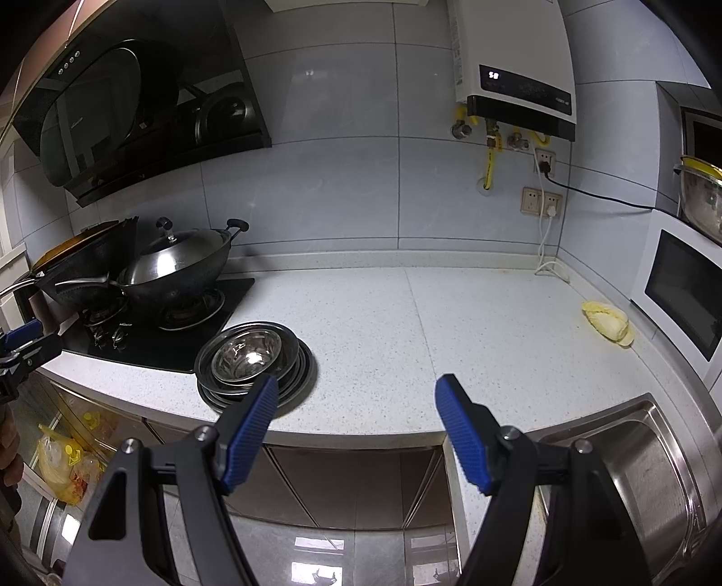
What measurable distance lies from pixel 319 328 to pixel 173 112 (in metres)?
0.657

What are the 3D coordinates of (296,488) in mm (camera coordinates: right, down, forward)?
(-140, 418, 517)

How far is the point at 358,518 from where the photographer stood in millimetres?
653

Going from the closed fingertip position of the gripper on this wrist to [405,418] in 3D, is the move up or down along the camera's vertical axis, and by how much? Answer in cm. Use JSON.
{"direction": "down", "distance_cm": 13.0}

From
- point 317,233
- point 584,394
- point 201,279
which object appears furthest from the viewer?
point 317,233

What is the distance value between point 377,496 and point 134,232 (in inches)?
39.04

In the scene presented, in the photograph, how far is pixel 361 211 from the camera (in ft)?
2.487

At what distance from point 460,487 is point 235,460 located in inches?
12.48

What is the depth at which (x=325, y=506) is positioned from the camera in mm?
586

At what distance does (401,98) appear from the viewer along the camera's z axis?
58.3 centimetres

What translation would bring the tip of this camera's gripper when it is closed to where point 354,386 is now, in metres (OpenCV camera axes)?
(-0.007, 0.096, 0.305)

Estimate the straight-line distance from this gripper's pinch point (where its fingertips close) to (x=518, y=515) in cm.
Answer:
9.5

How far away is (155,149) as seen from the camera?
573 mm

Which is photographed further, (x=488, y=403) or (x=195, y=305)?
(x=195, y=305)

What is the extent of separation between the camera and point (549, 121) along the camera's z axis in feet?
1.495

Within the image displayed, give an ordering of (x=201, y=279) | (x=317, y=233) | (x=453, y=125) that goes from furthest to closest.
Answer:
(x=317, y=233) > (x=453, y=125) > (x=201, y=279)

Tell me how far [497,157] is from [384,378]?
68.8cm

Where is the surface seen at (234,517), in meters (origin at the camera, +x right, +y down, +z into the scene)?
(-0.492, 0.854, 0.782)

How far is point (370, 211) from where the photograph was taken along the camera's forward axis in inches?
29.83

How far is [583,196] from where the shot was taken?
0.597 m

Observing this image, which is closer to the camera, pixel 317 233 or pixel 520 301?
pixel 520 301

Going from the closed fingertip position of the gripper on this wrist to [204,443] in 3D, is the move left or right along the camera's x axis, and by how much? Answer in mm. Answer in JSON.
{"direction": "left", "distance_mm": 47}

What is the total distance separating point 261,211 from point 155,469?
80.4 cm

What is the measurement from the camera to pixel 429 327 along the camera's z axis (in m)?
0.562

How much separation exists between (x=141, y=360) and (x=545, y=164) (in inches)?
47.22

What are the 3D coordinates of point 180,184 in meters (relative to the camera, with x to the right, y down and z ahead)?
(-0.570, -0.385, 0.697)
